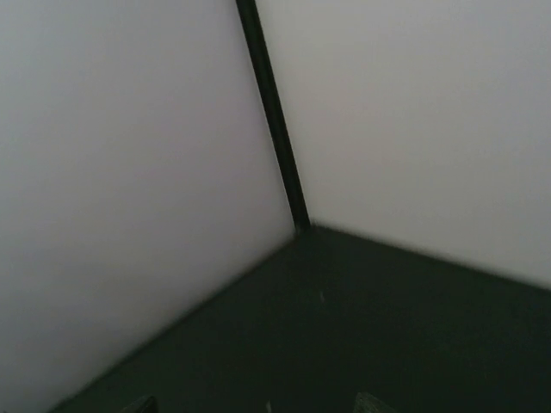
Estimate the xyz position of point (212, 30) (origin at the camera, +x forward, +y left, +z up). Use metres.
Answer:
(0.729, 0.126, 0.349)

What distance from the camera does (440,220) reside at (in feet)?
2.22

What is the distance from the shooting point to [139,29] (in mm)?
632

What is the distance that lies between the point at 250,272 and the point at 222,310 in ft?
0.38

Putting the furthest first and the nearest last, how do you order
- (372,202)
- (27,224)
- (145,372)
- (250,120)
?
(250,120) → (372,202) → (145,372) → (27,224)

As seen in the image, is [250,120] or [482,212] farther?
[250,120]

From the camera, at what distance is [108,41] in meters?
0.60

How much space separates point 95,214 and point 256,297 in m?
0.33

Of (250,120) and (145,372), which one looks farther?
(250,120)

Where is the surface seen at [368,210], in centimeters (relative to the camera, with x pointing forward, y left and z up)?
(79.3, -19.0, -0.8)

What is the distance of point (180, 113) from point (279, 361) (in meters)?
0.48

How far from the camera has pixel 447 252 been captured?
69.5 centimetres

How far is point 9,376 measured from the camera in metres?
0.58

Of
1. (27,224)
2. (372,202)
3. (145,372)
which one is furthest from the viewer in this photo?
(372,202)

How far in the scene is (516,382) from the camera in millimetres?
464

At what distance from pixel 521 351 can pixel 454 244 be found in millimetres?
215

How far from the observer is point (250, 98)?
817 mm

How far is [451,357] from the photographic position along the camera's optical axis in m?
0.51

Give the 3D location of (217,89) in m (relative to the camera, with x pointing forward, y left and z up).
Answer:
(0.759, 0.120, 0.240)

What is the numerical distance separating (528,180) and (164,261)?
2.057ft

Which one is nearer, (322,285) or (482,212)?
(482,212)

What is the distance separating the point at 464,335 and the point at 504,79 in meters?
0.35

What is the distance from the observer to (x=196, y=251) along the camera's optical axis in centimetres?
78.8
